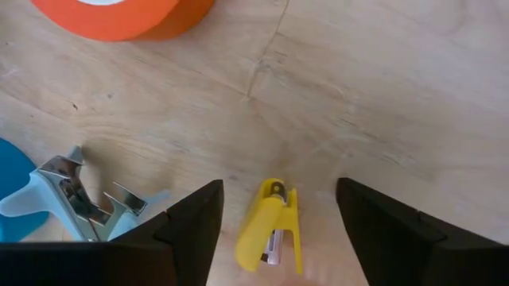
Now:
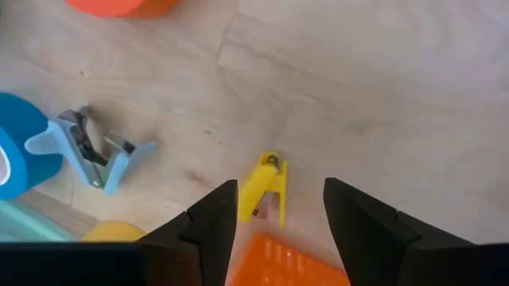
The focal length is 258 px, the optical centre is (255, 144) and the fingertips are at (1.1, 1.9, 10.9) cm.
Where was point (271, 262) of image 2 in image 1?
out of view
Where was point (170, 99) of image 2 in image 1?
[187, 138]
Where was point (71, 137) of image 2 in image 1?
[60, 191]
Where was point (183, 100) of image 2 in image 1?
[204, 139]
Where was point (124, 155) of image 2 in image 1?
[130, 214]
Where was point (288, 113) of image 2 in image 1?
[339, 155]
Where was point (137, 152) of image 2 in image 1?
[147, 208]
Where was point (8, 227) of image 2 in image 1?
out of view
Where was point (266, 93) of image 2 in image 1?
[312, 130]
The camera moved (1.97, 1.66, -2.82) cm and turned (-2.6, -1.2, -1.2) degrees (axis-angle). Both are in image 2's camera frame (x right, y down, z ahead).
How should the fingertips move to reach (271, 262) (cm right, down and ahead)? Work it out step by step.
In image 1: out of view, so can't triangulate
Estimated depth ≈ 14.8 cm
Right of the camera = (x − centre x) × depth ÷ focal length = (271 − 255) × 14.8 ÷ 258 = 0.9 cm
Down from the camera = (y − centre y) × depth ÷ focal length = (262 − 144) × 14.8 ÷ 258 = 6.8 cm
Offset = (right, down, depth) − fingertips = (0.9, 6.8, 14.8) − (1.1, 1.9, 10.9) = (-0.2, 4.9, 3.9) cm
Between the fingers? no
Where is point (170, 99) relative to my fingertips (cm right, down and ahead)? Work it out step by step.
In image 1: (187, 138)
Lens distortion: small
With the camera's turn undone = (187, 138) rotated by (2.6, 1.2, 1.2) degrees = (193, 125)
Shift in y = 125 − 99 = 26 px
Pixels from centre = 125 − 144 = -19 px
Depth = (focal length × move down − pixels from centre × move ahead) ÷ shift = (258 × 1.66 − (-19) × (-2.82)) ÷ 26 = (428.28 − 53.58) ÷ 26 = 374.7 ÷ 26 = 14.4 cm
Right of the camera = (x − centre x) × depth ÷ focal length = (170 − 255) × 14.4 ÷ 258 = -4.7 cm
Down from the camera = (y − centre y) × depth ÷ focal length = (99 − 144) × 14.4 ÷ 258 = -2.5 cm
Offset = (right, down, depth) − fingertips = (-4.7, -2.5, 14.4) − (1.1, 1.9, 10.9) = (-5.8, -4.4, 3.5) cm
Between the fingers? no
